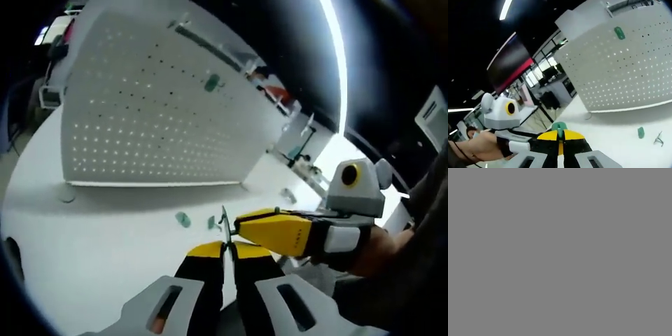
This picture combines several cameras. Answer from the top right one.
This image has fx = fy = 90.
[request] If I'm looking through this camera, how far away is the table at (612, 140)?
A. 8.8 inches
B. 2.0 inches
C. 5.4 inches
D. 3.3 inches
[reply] A
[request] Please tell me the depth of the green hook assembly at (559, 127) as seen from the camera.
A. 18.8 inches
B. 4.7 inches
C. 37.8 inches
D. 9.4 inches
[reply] B
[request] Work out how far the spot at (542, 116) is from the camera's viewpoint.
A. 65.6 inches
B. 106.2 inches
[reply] B
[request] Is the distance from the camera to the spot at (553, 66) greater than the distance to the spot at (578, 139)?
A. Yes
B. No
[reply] A
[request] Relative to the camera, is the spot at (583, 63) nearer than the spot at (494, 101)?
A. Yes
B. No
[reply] B
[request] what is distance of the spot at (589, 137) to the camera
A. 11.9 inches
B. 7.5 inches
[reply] A
